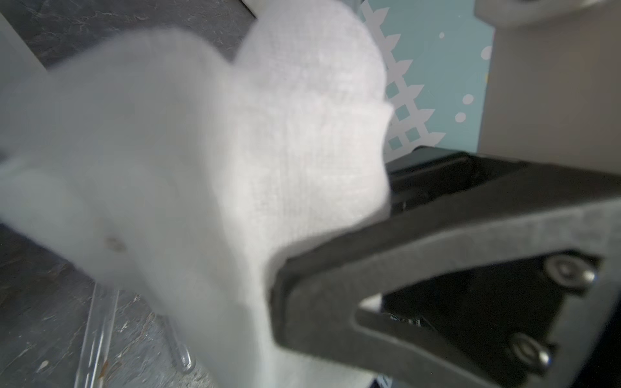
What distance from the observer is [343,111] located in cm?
4.2

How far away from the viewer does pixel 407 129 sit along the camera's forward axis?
566mm

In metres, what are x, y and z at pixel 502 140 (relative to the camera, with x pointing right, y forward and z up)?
(0.076, 0.087, 0.018)

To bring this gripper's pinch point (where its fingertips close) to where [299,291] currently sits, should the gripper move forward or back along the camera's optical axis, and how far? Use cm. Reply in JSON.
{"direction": "back", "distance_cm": 5.7}

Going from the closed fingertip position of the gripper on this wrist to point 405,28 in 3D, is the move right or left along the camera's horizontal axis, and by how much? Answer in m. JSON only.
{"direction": "right", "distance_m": 0.208}

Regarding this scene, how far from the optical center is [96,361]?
15.6cm

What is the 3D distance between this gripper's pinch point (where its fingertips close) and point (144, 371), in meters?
0.175

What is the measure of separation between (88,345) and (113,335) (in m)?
0.013

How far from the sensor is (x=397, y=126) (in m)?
0.577

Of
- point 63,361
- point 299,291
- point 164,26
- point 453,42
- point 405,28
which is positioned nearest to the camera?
point 299,291

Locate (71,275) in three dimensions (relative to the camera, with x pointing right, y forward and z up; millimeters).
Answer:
(-178, 160, -60)

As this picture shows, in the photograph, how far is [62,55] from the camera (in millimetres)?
193

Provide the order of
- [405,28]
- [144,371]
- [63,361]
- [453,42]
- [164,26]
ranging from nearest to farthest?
[63,361], [144,371], [164,26], [453,42], [405,28]

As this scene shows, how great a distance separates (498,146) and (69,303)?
0.275m

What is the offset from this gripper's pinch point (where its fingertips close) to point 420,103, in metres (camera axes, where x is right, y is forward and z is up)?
(0.263, 0.434, 0.244)

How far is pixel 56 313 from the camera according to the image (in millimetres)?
150

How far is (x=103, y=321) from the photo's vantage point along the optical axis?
0.163 metres

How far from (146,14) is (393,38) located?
1.578ft

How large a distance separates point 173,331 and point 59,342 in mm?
69

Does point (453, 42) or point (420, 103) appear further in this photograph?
point (420, 103)

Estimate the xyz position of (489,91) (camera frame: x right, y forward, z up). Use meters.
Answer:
(0.074, 0.091, 0.038)

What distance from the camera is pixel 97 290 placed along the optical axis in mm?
166

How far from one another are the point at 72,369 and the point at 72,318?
30 mm

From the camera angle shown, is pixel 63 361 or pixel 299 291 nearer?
pixel 299 291

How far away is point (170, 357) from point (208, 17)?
1.309ft

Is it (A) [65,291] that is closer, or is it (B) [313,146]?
(B) [313,146]

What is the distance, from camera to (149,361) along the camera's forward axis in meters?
0.174
